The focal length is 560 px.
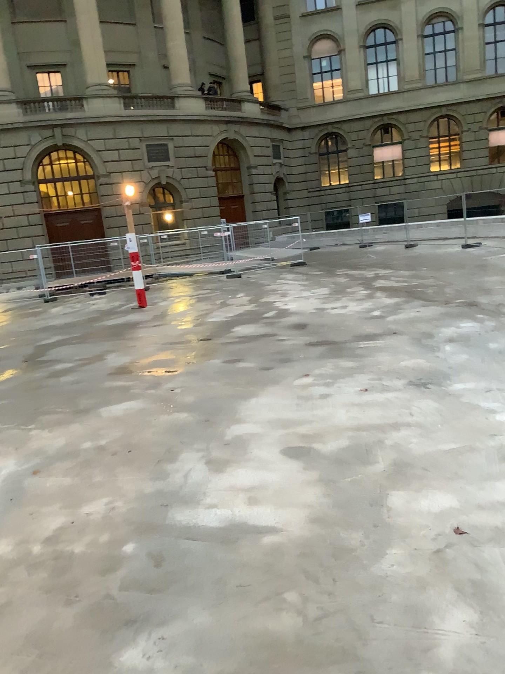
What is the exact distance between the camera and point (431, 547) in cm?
299

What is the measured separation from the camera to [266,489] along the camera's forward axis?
12.6 feet

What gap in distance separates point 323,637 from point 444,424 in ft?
7.78

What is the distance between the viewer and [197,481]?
4.06 m

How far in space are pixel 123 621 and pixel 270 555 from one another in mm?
845

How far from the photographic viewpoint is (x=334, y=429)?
15.2 feet

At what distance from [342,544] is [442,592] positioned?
1.99 feet

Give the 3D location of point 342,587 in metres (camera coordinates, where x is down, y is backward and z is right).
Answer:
(1.29, -2.81, 0.46)

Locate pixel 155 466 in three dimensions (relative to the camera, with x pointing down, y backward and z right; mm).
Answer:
(1072, -4391, -757)

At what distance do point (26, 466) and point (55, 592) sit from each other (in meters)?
1.81

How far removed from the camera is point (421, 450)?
4.07 m

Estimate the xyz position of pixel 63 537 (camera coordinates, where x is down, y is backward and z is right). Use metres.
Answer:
(1.32, -3.56, -1.20)

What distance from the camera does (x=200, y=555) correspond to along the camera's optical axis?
10.5ft

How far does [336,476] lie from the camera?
3.87 metres

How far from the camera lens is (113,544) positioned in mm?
3412

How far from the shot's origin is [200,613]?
2.74 m
